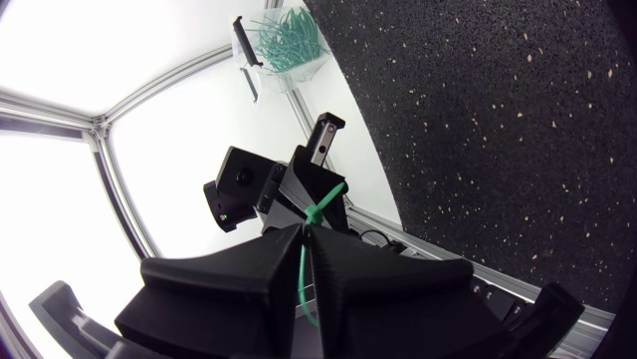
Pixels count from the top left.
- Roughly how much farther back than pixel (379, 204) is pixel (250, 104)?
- 7.1 inches.
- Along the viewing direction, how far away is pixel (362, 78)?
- 14.7 inches.
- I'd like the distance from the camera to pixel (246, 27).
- 15.5 inches.
